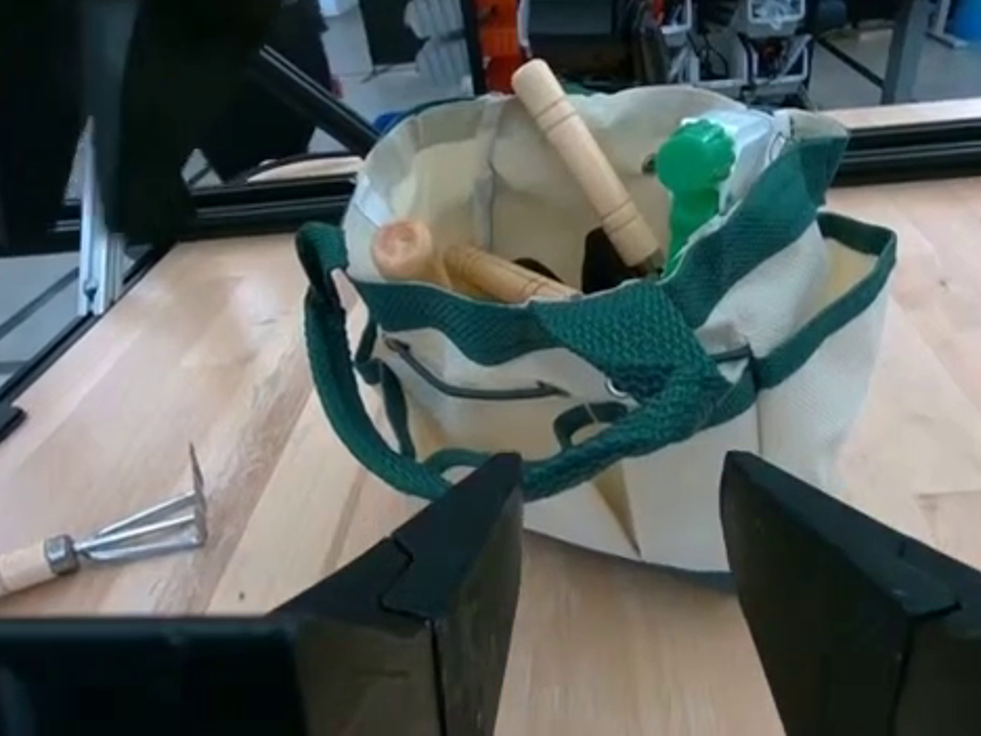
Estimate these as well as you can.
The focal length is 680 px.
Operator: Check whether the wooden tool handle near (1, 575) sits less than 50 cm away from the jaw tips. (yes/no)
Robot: Yes
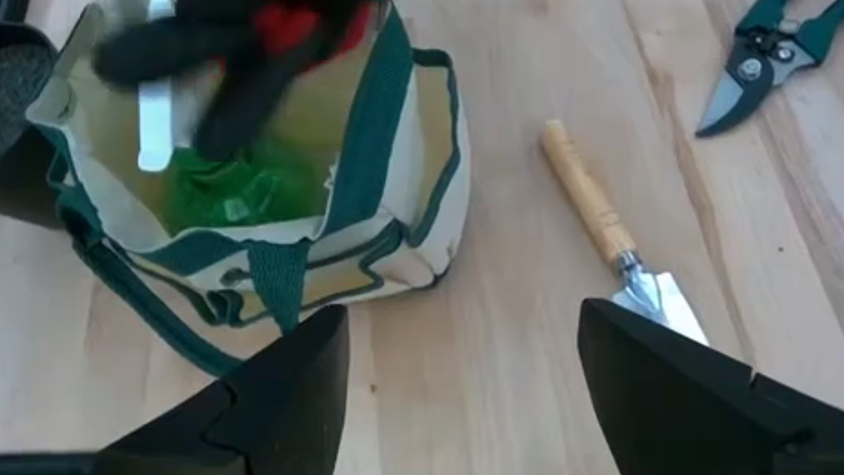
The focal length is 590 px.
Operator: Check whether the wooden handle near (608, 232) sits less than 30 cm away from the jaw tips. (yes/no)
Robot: Yes
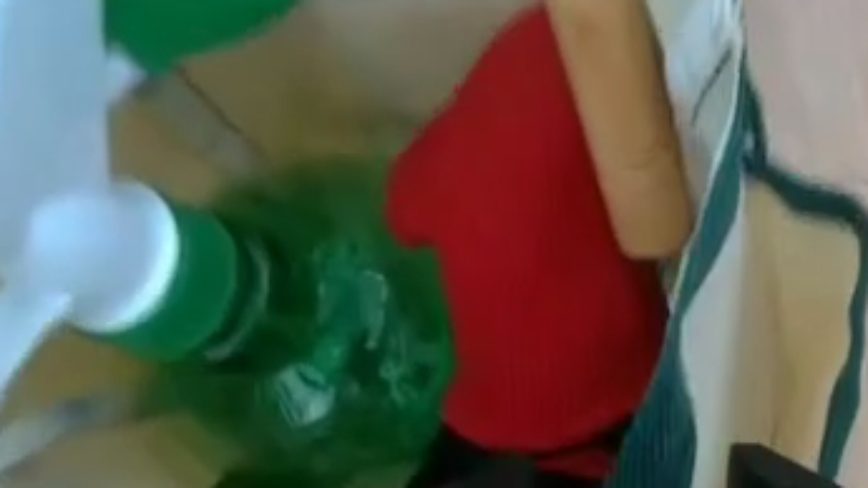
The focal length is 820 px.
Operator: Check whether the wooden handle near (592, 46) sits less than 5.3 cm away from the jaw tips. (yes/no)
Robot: No
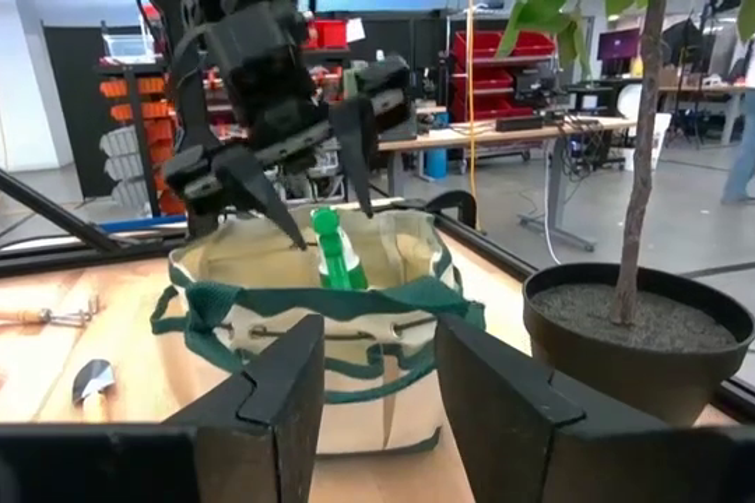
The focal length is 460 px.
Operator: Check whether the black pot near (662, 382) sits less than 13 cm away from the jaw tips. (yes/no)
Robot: No
